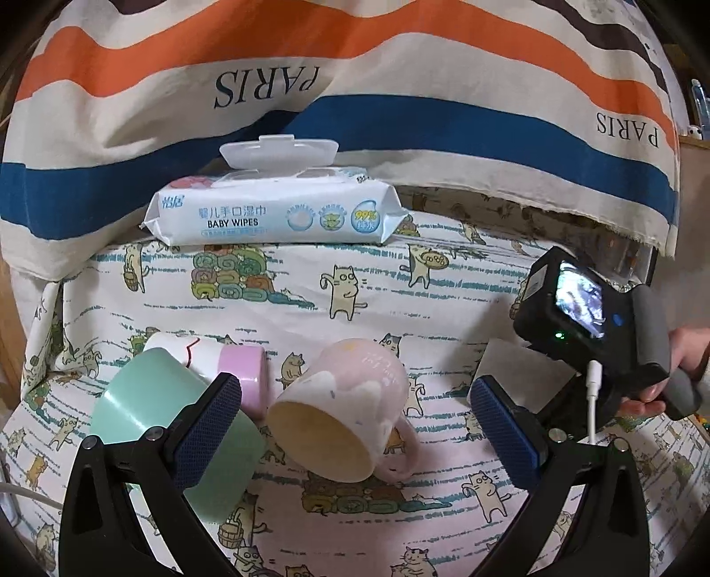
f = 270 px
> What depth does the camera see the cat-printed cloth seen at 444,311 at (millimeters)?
253 mm
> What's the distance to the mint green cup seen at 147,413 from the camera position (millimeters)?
105 mm
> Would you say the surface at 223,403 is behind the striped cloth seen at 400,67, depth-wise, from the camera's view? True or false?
false
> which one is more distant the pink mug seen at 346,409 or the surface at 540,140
the surface at 540,140
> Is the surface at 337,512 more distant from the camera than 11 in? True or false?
false
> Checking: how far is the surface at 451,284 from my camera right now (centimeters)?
24.3 cm
